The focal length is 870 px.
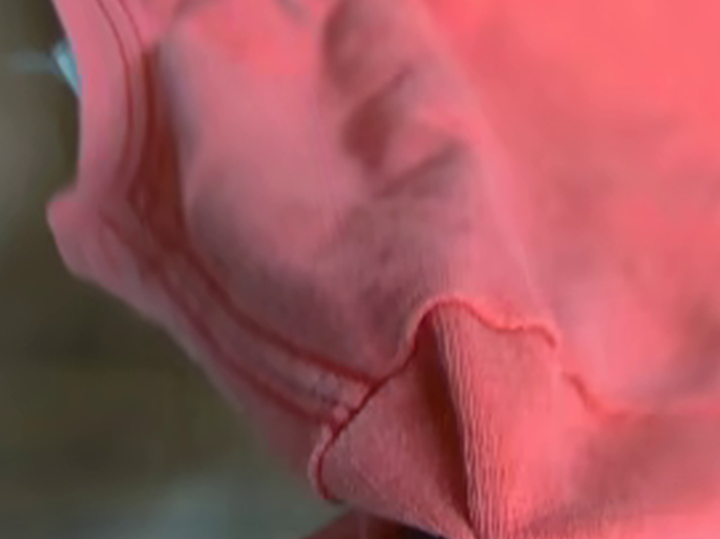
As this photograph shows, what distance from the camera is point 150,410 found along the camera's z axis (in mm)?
456

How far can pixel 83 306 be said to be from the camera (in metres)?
0.452

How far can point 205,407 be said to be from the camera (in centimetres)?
46.2

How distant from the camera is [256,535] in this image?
0.464 meters

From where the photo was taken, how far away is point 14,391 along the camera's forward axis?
443 millimetres

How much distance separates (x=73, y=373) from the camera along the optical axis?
449mm

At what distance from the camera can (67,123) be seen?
45.7 cm

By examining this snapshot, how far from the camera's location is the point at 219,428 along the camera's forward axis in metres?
0.463
